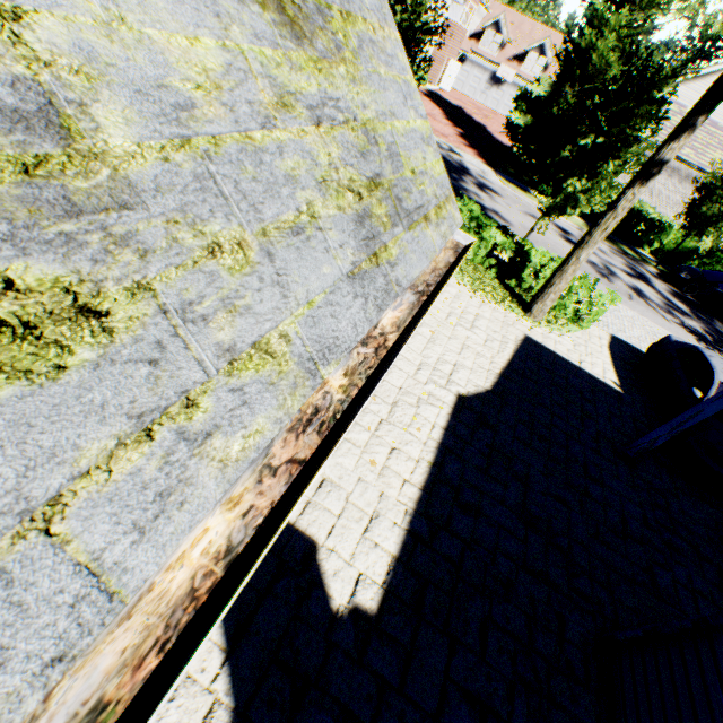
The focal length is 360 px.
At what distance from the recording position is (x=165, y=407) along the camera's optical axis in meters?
0.96

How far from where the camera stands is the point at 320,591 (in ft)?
13.3

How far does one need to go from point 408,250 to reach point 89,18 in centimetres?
175

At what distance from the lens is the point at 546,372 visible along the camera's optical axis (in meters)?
9.03

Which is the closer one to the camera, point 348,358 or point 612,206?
point 348,358

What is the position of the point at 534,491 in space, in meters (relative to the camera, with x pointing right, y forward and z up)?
(2.98, 6.21, -2.24)

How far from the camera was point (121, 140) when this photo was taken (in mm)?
997

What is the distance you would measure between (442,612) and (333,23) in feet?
18.4

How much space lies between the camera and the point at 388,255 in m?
2.13

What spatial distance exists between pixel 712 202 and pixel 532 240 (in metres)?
10.00

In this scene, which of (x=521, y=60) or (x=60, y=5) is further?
(x=521, y=60)

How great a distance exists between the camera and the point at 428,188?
114 inches

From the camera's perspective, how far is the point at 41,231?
82 cm

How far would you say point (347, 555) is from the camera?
4.42 metres

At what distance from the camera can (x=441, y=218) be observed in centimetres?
300

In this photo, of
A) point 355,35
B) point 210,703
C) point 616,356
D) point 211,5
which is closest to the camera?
point 211,5

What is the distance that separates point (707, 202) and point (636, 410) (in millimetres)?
15595

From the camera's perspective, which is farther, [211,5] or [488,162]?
[488,162]

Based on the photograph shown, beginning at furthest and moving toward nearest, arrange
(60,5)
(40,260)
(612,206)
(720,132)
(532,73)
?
(532,73) → (720,132) → (612,206) → (60,5) → (40,260)

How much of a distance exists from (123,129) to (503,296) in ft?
37.1

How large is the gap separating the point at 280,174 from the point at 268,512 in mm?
1325

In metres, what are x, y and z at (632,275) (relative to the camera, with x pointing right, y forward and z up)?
(13.97, 18.67, 4.46)

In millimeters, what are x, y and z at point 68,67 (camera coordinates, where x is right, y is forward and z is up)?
(-748, 922, 750)
